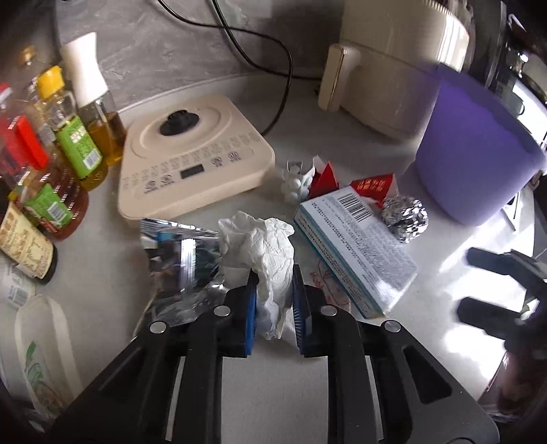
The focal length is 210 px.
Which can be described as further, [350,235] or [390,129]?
[390,129]

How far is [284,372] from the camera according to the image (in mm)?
121

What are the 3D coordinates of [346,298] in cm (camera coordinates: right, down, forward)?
(5.7, 6.1, 14.9)

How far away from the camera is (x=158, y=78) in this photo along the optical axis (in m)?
0.24

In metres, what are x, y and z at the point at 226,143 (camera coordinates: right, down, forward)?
(-0.051, -0.085, 0.218)

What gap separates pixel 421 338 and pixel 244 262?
16.9 cm

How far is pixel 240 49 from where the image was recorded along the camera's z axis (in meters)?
0.26

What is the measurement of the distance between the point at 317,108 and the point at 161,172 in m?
0.28

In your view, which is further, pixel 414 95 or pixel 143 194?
pixel 414 95

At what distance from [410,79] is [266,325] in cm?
32.8

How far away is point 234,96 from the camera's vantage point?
318mm

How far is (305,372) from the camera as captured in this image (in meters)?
0.12

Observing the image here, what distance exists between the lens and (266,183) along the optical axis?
220mm

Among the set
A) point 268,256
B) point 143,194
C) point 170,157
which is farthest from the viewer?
point 170,157

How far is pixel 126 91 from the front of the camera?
0.23 m

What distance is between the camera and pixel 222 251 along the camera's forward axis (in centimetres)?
12.0

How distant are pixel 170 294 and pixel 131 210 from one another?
0.315 ft
